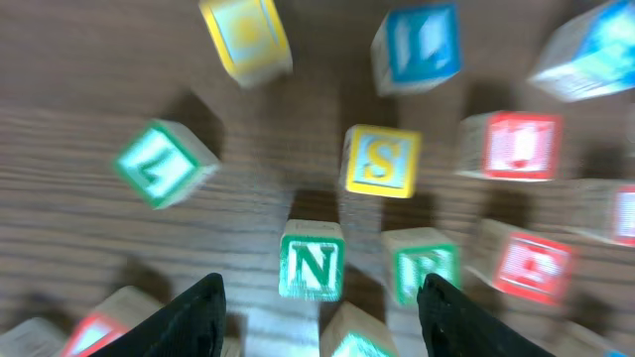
Which lateral direction increases the gripper's distance from the block at (380, 152)? Answer: left
Moving the yellow cube at (243, 20) toward the block at (380, 152): is that a move to the left or to the right in this view? Answer: right
Is 4 inches of forward travel enough to carry the fingertips beyond the point where they line up with the block at (380, 152)? Write 1 for yes and 0 for no. Answer: 1
quick one: in the image, would the yellow cube at (243, 20) go down or up to get to the block at (380, 152)? Answer: down
